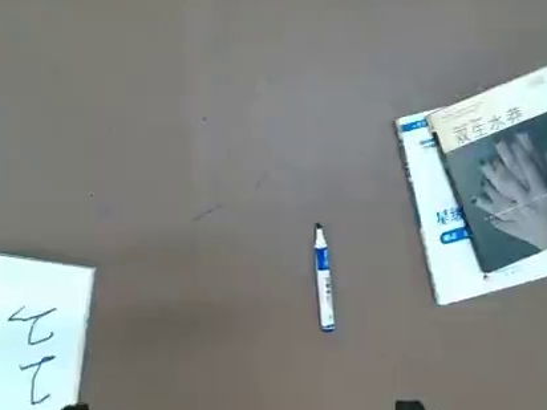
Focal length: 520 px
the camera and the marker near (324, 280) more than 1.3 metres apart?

No.

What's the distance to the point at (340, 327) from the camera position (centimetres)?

Roughly 64.1 centimetres from the viewpoint.

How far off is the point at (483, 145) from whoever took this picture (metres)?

Roughly 0.613 metres from the viewpoint.

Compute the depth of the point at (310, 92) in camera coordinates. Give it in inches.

Its depth is about 24.6 inches.

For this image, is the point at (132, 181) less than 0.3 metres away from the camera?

No.

